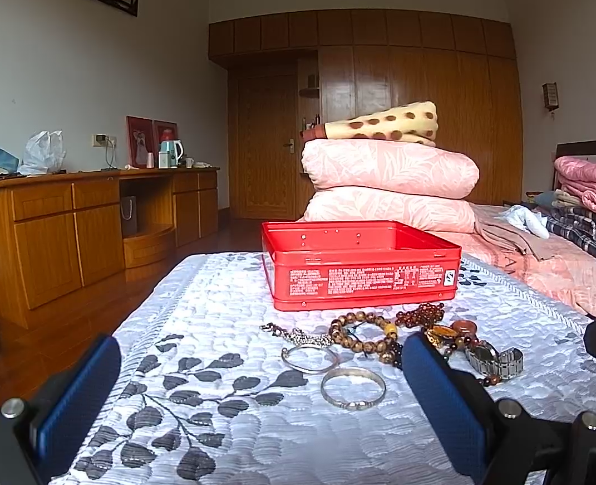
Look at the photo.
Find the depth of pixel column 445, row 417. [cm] 7.9 cm
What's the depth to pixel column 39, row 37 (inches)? 55.4 in
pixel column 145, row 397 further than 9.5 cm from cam yes
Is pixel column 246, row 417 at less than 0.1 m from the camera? no
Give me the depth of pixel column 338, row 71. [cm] 344.9 cm
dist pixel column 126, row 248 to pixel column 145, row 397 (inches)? 76.6 in
